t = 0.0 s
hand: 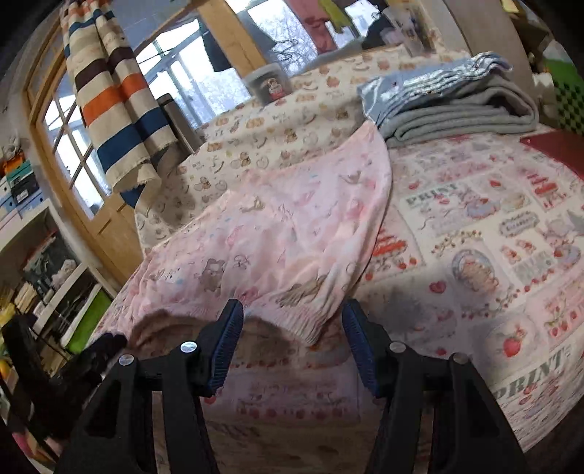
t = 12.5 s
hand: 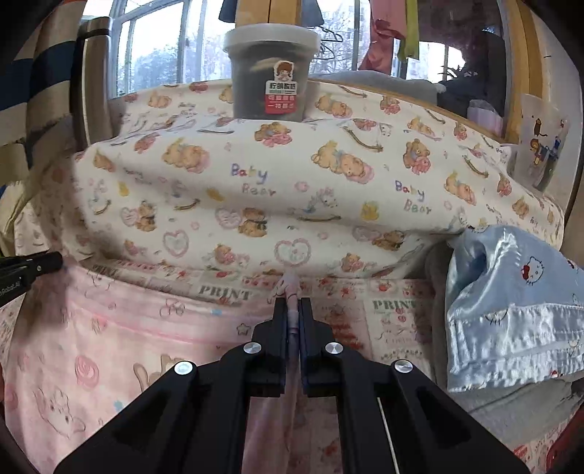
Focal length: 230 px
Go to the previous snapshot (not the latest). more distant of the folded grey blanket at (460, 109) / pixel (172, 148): pixel (172, 148)
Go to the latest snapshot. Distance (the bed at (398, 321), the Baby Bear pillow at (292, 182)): 16.2 centimetres
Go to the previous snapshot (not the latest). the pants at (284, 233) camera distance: 21.5 centimetres
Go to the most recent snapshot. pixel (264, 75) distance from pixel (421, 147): 16.2 centimetres
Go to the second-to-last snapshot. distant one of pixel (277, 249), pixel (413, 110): pixel (413, 110)
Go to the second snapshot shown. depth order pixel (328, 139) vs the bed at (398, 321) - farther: the bed at (398, 321)
